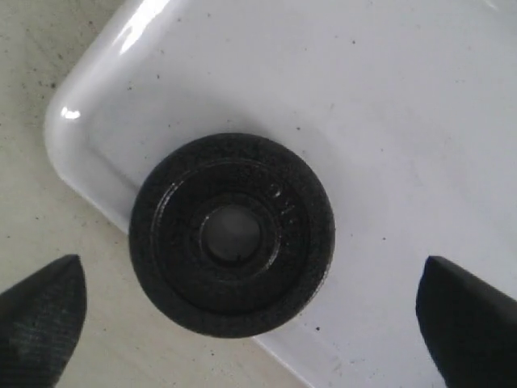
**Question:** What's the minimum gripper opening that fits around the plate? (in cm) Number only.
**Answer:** 9.2

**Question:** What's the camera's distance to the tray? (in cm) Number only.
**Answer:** 18.9

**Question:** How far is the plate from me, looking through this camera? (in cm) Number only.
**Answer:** 19.2

